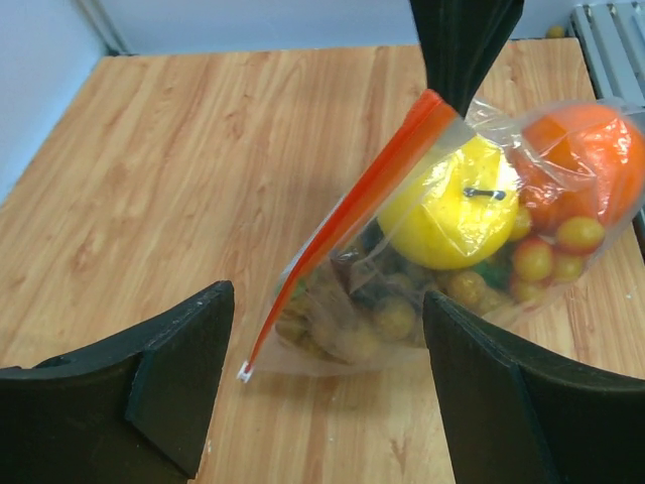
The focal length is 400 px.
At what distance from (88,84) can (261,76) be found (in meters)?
0.283

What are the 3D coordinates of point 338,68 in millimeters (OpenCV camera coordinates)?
(13, -246, 543)

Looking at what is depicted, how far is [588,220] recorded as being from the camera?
0.221 metres

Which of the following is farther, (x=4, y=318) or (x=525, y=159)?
(x=4, y=318)

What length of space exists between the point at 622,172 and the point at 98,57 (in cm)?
76.0

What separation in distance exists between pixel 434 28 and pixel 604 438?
0.159m

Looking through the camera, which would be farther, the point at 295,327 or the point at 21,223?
the point at 21,223

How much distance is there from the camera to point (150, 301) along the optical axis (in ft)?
1.275

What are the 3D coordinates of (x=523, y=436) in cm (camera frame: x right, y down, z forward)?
(3.6, 3.5, 7.2)

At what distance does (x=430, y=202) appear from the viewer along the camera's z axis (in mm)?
209

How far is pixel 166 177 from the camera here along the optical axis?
1.558 ft

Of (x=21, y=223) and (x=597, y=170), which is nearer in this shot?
(x=597, y=170)

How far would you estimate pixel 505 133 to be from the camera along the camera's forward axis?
236mm

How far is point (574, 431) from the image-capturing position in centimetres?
5.7

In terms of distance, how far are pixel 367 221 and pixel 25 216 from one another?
0.493 metres

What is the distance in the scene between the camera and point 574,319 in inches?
12.83

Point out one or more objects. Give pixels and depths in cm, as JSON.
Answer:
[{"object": "yellow round fruit", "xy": [448, 202], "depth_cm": 21.0}]

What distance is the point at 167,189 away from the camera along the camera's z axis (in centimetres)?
46.5
